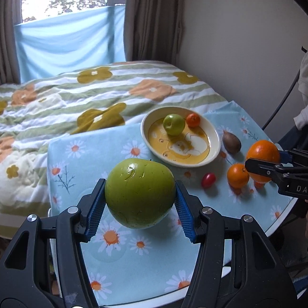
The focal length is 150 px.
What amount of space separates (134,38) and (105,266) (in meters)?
1.607

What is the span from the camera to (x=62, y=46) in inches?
34.87

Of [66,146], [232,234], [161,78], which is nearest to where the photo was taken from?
[232,234]

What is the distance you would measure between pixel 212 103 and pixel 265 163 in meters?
0.769

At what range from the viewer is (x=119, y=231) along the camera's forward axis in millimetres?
224

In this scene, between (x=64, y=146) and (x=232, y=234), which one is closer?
(x=232, y=234)

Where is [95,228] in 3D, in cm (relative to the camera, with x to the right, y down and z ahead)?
(-3.5, 4.7, 7.7)

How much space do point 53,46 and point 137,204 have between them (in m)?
1.558

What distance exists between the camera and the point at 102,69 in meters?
0.932

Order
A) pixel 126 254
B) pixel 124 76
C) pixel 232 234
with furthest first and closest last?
pixel 124 76 → pixel 126 254 → pixel 232 234

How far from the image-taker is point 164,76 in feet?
3.299

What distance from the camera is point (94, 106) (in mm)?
698

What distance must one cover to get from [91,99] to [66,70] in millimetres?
803

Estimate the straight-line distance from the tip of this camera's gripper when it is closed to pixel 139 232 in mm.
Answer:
147

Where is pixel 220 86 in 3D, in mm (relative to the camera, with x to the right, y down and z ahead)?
(562, -541, 1034)

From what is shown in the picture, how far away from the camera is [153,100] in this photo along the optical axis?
75.4 cm

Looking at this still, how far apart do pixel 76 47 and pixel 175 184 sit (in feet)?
5.058

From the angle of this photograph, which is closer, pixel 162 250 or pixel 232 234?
pixel 232 234

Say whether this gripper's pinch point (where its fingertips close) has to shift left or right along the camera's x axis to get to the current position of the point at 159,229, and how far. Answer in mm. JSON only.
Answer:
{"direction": "right", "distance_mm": 25}

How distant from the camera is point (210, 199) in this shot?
0.924 ft

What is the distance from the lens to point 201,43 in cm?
97.1

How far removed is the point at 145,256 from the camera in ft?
0.663

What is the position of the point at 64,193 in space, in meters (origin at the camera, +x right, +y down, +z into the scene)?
(-0.175, 0.083, 0.244)

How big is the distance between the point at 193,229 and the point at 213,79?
1.285 metres

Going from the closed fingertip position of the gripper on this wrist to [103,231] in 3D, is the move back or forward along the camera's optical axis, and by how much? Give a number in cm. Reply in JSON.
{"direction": "forward", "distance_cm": 8.7}

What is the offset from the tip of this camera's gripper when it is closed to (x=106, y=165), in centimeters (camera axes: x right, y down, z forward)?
(-8.9, 0.0, 16.7)

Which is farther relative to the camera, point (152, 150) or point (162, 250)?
point (152, 150)
